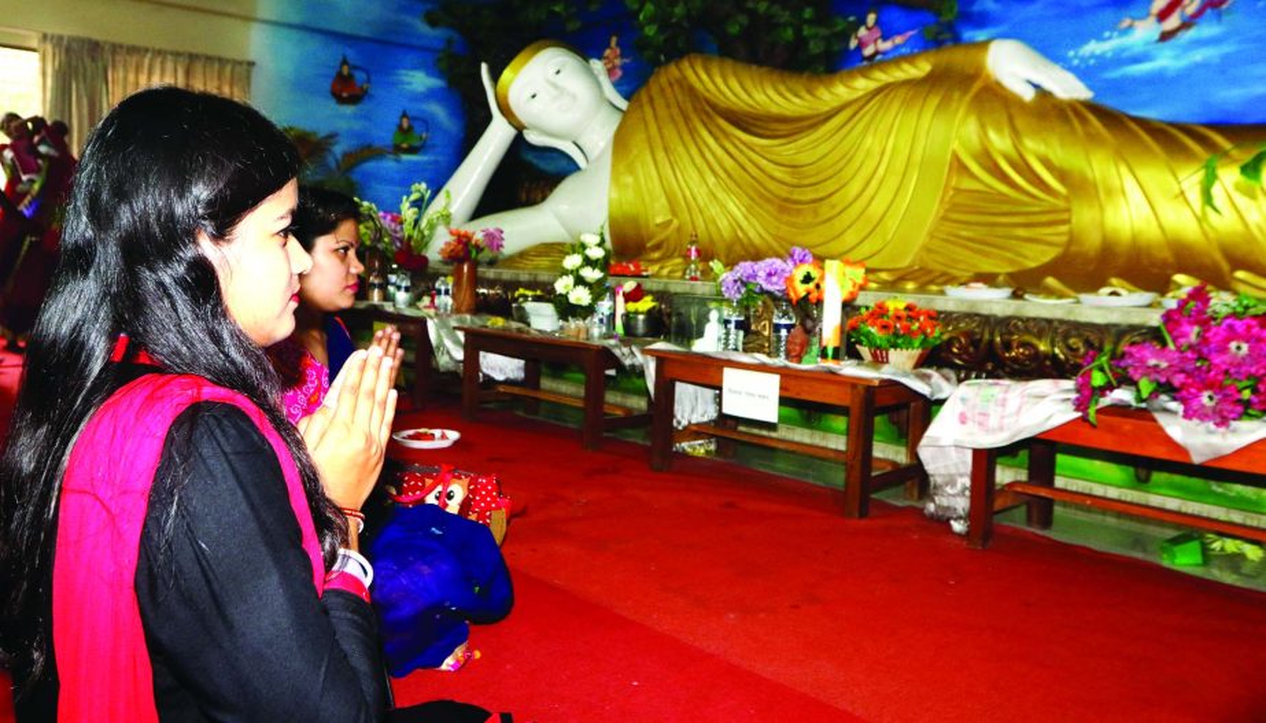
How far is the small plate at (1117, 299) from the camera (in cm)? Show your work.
Edges: (1078, 298), (1155, 298)
Real size ≈ 28.6 cm
Size in pixels = 1155 − 1078 = 77 px
Focal length ≈ 950 px
Distance from the camera = focal length × real size / size in pixels = 950 × 28.6 / 77 = 352.9 cm
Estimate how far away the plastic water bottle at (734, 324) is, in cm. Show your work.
Edges: (734, 304), (734, 351)
Real size ≈ 19.1 cm
Size in pixels = 351 − 304 = 47 px
Distance from the camera = focal length × real size / size in pixels = 950 × 19.1 / 47 = 386.1 cm
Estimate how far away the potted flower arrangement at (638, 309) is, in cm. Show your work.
Edges: (639, 282), (639, 338)
Real size ≈ 26.2 cm
Size in pixels = 338 − 282 = 56 px
Distance from the camera = focal length × real size / size in pixels = 950 × 26.2 / 56 = 444.5 cm
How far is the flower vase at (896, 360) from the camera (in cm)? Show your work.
Edges: (856, 348), (928, 352)
Real size ≈ 25.5 cm
Size in pixels = √((928 − 856)² + (352 − 348)²) = 72 px
Distance from the camera = focal length × real size / size in pixels = 950 × 25.5 / 72 = 336.5 cm
